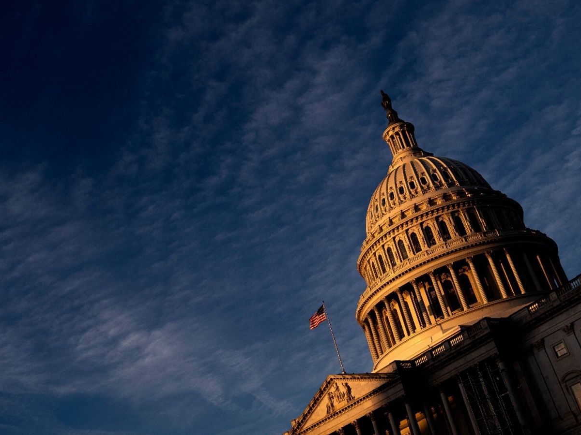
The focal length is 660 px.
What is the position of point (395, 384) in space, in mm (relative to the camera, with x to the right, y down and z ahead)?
(9292, 14692, 57437)

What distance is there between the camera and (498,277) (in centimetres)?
7349

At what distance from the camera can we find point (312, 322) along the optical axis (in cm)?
7597

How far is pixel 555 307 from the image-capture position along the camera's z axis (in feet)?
157

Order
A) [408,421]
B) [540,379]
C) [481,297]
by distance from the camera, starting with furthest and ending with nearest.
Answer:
[481,297] → [408,421] → [540,379]

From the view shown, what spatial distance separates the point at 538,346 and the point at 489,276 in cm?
2708

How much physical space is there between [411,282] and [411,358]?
11.4 meters

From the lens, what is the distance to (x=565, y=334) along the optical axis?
47.1 meters

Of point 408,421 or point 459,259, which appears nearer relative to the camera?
point 408,421

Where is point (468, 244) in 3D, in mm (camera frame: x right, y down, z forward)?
(20842, 3200, 75705)

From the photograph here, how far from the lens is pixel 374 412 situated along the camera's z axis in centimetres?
6008

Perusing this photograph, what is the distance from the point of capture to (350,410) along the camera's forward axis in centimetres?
6260

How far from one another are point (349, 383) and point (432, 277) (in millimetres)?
19906

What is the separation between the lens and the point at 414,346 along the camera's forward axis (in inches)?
2940

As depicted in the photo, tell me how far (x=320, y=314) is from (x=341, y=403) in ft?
47.6

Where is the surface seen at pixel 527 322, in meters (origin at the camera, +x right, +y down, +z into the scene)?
(18.32, 8.16, 49.99)

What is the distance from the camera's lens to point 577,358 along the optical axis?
45.9 meters

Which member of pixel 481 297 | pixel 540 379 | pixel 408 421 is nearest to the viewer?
pixel 540 379

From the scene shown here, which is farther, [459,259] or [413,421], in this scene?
[459,259]

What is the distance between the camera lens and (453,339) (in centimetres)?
5696

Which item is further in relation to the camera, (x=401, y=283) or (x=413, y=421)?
(x=401, y=283)

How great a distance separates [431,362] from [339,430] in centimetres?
1295

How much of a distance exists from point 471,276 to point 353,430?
23.8m
